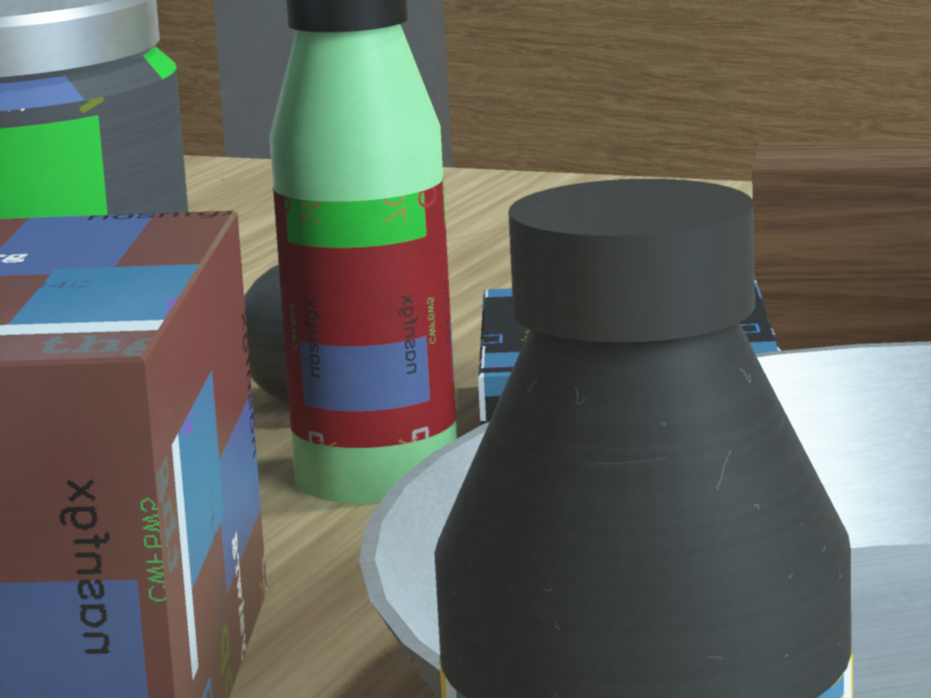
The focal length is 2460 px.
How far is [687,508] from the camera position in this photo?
0.29 meters

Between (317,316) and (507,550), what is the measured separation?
1.067 feet

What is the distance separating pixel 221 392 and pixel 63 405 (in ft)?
0.26

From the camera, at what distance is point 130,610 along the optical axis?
1.488 feet

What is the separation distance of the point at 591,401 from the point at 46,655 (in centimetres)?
19.4

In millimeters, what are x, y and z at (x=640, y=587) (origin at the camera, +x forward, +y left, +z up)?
(290, -21, -28)

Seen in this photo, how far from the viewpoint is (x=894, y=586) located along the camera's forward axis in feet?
1.80

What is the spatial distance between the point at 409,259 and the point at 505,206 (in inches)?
12.83

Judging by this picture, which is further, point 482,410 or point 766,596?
point 482,410

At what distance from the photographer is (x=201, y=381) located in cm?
49.6

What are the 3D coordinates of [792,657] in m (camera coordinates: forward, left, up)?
(0.297, -0.039, -0.037)

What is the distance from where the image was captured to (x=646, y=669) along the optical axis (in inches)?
11.45

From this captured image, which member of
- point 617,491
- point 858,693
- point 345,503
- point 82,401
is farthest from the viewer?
point 345,503

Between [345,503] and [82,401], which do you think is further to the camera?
[345,503]

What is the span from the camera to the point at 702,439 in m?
0.29

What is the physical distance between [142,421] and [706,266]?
0.578ft

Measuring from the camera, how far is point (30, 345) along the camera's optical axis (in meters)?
0.45

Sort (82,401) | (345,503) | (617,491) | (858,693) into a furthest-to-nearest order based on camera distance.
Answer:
(345,503), (858,693), (82,401), (617,491)

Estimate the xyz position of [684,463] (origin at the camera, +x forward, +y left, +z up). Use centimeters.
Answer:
(29.2, -2.6, -1.4)

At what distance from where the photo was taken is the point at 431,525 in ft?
1.67

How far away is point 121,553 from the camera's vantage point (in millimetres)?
450

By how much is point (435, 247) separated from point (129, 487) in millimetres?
190

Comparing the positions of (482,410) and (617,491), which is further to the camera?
(482,410)
